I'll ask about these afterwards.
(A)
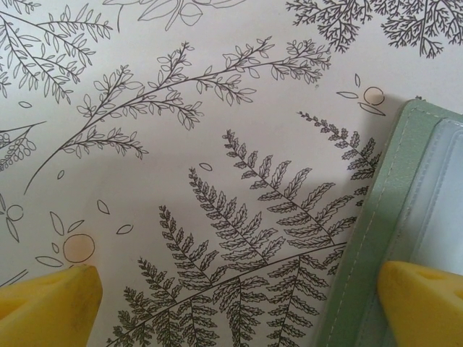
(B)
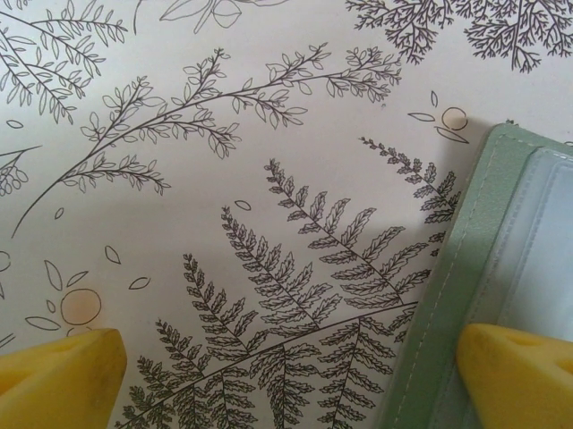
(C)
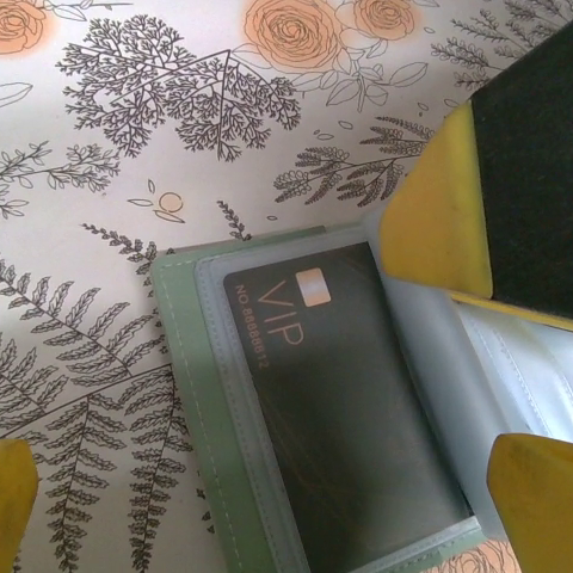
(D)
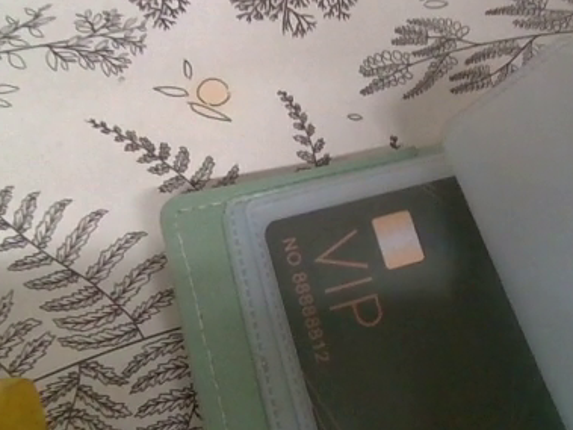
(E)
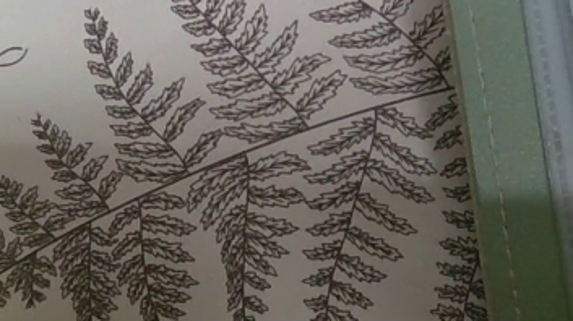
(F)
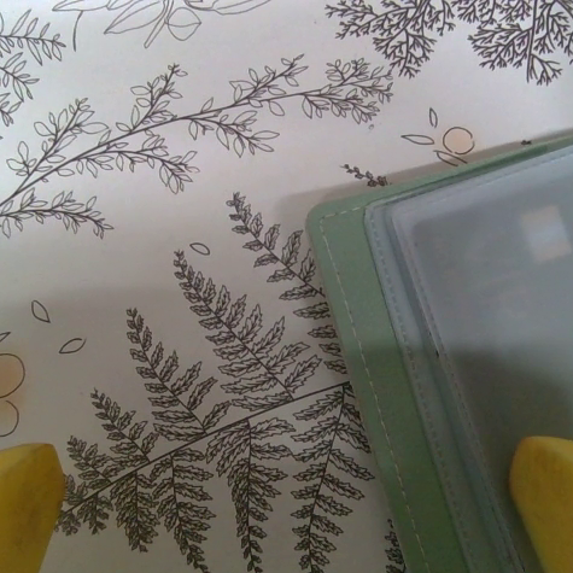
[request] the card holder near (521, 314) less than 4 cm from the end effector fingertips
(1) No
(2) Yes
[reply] 1
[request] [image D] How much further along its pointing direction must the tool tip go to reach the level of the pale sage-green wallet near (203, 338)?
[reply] 2.1 cm
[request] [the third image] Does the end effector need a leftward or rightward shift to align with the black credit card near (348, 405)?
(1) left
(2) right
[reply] 2
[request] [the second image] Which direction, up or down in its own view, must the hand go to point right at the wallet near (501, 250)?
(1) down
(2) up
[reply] 2
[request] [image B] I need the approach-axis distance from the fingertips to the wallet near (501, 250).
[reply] 1.0 cm
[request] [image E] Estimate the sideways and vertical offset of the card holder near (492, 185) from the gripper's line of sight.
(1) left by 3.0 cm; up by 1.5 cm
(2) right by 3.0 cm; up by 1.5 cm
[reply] 2
